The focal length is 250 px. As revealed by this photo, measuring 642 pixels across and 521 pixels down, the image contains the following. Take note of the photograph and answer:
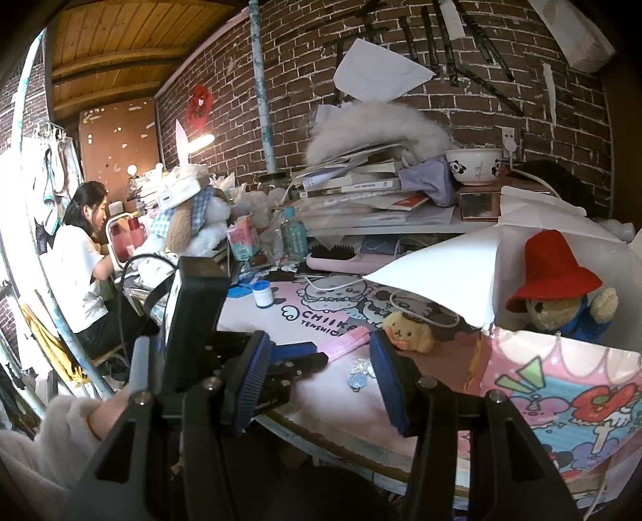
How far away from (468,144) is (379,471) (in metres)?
0.716

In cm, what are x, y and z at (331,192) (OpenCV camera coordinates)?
(2.4, -17.1, 51.3)

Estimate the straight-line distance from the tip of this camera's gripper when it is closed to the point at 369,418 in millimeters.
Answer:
117

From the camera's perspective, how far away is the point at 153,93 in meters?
1.117

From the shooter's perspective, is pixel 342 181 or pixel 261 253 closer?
pixel 342 181

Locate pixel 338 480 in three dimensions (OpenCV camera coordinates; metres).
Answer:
(0.022, 0.260, 0.223)

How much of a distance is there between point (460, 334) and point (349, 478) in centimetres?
22.8

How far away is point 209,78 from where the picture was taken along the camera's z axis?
0.890m

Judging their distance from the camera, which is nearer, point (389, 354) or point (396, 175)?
point (389, 354)

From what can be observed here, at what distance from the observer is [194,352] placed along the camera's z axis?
128mm

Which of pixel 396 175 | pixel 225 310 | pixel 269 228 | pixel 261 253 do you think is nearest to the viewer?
pixel 225 310

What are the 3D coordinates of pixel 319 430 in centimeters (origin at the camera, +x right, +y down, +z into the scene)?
(-0.1, 13.9, 18.3)

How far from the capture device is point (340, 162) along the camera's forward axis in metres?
0.446

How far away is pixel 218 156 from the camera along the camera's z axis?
3.578 feet

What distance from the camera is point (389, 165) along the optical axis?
1.486ft

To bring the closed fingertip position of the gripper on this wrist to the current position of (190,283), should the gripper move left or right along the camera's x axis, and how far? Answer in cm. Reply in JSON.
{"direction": "left", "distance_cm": 7.1}

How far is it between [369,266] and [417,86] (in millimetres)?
560

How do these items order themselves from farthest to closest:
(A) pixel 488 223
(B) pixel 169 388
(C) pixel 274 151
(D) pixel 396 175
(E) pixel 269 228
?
(C) pixel 274 151 → (E) pixel 269 228 → (D) pixel 396 175 → (A) pixel 488 223 → (B) pixel 169 388

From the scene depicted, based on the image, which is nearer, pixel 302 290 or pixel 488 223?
pixel 488 223

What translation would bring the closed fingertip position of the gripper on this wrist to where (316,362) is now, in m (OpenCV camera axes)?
(-0.005, 0.051, 0.096)

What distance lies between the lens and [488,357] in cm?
8.6

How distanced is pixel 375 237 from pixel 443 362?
297mm

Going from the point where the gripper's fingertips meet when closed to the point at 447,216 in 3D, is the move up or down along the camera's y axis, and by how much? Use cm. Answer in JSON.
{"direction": "up", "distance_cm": 12.5}

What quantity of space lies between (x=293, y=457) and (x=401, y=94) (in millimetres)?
1140

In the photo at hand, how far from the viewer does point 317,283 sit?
415 millimetres

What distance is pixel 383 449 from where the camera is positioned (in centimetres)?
15.6

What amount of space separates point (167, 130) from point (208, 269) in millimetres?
1840
